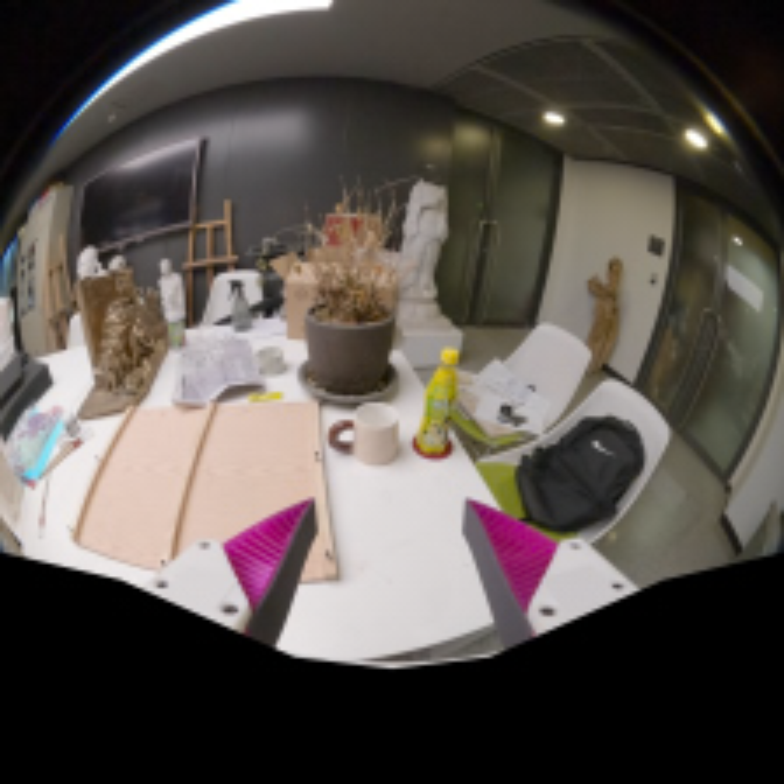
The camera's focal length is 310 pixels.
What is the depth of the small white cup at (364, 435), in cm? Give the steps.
Real size ≈ 11.8 cm
Edges: (364, 404), (364, 463)
Size in pixels = 463 − 404 = 59 px
Depth = focal length × real size ÷ size in pixels = 310 × 11.8 ÷ 59 = 62.0 cm
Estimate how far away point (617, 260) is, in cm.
233.5
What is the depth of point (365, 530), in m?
0.466
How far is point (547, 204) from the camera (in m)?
2.982
